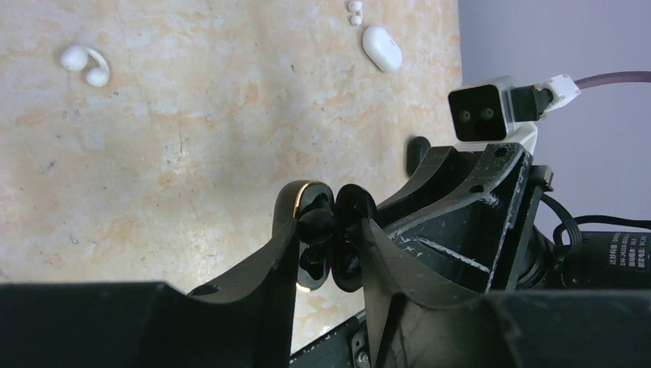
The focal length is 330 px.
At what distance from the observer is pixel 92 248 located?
234 millimetres

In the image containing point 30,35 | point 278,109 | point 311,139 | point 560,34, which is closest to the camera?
point 30,35

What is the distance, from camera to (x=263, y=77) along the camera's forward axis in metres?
0.322

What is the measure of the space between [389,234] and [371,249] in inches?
2.07

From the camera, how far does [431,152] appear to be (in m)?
0.241

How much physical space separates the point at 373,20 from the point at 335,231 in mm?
360

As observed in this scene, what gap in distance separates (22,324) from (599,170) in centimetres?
65.5

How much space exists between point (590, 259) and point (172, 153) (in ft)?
1.022

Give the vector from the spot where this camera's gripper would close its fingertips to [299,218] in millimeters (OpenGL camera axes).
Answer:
(-15, 3, -5)

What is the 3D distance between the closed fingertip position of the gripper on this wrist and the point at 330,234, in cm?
0.6

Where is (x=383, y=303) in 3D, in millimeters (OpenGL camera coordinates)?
(13, -29, -79)

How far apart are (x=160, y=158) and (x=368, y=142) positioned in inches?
9.86

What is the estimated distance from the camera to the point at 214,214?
0.965 feet

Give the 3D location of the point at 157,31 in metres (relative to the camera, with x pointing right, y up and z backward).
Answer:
(-0.136, 0.119, -0.257)

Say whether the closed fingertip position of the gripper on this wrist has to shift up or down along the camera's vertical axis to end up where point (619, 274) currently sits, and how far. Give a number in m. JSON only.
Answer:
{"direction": "down", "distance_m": 0.036}

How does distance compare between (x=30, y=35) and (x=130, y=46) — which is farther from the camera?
(x=130, y=46)

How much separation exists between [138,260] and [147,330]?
0.264 meters

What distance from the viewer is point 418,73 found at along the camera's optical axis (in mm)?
498

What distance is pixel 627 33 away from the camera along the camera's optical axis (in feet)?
1.514

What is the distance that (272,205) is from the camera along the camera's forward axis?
335 millimetres

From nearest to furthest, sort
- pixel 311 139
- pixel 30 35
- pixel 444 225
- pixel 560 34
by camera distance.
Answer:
pixel 444 225, pixel 30 35, pixel 311 139, pixel 560 34

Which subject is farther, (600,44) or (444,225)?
(600,44)

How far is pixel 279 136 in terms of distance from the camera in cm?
33.7

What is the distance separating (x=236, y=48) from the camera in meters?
0.302

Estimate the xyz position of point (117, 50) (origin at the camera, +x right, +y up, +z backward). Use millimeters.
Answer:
(-156, 97, -239)

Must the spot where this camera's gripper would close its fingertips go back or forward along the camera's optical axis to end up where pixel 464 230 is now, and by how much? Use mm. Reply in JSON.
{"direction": "forward", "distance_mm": 37}

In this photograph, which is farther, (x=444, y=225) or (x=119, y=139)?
(x=119, y=139)
